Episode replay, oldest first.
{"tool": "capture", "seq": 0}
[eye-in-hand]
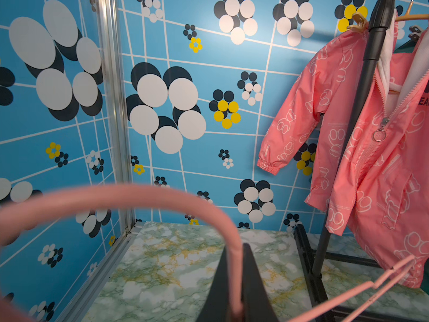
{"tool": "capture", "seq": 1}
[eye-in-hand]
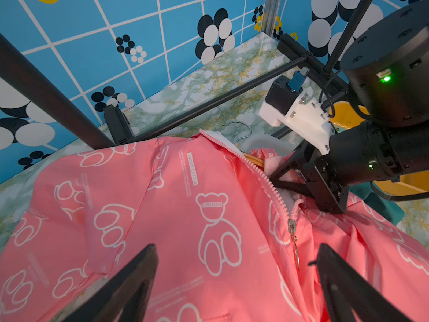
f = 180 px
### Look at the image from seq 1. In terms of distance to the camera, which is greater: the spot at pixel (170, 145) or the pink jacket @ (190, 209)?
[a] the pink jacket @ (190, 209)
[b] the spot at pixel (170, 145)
b

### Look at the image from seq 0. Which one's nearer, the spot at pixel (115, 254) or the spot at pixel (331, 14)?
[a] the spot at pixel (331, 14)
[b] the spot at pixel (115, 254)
a

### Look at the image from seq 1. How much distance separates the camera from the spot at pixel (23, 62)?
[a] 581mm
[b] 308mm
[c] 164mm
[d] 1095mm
c

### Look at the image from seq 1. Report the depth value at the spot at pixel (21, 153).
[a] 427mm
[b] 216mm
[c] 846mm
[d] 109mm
a

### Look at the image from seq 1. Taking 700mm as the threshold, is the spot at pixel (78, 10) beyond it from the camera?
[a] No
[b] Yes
a

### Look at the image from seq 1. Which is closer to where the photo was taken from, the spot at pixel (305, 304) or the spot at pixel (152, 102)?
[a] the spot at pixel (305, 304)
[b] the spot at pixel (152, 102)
a

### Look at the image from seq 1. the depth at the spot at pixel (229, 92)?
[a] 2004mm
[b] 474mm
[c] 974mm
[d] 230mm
b

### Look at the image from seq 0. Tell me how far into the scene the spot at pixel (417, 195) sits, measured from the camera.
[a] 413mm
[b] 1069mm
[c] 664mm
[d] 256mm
d

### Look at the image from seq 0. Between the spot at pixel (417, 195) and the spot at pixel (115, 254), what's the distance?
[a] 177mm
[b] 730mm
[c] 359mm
b

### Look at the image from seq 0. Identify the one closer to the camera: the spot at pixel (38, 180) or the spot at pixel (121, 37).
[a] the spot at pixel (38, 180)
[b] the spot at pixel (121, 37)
a

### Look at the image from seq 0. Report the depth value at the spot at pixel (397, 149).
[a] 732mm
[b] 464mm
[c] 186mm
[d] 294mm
d

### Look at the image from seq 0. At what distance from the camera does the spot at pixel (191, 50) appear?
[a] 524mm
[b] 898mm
a

